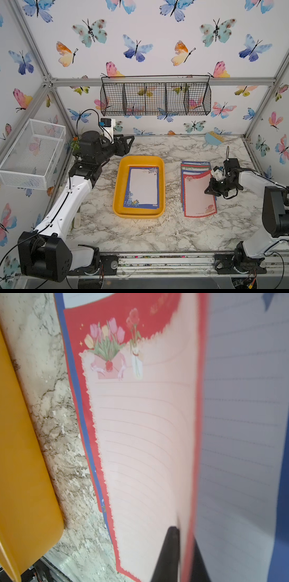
Distance of the blue-bordered sheet near (248, 417) relative to the top red-bordered sheet near (144, 433)?

Around 75 millimetres.

which one closer to camera, the spot at pixel (216, 446) or the spot at pixel (270, 370)?

The spot at pixel (270, 370).

Estimate the true distance between the spot at pixel (26, 413) and the spot at pixel (270, 370).

Around 269 millimetres.

Find the distance between the blue-bordered sheet near (248, 417) and the camera.

Around 80 millimetres.

Depth of the top red-bordered sheet near (144, 433) from the viewer?

Around 135 millimetres.

Could you estimate how far the spot at pixel (67, 380) is from the camera?

Around 181 millimetres.

Looking at this photo, is the spot at pixel (214, 438) or the spot at pixel (154, 409) farther from where the picture was taken?

The spot at pixel (154, 409).

